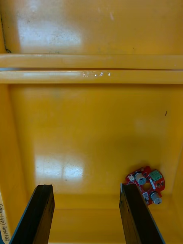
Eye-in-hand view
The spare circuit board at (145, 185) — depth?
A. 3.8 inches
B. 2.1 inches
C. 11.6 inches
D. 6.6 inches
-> C. 11.6 inches
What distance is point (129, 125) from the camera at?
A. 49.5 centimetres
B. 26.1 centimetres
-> B. 26.1 centimetres
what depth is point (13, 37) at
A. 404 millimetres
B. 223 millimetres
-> B. 223 millimetres
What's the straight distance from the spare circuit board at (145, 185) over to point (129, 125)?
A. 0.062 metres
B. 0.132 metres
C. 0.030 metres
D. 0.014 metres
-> B. 0.132 metres
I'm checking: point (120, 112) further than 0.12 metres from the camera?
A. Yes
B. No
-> A. Yes
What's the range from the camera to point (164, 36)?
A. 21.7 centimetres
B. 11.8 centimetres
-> A. 21.7 centimetres
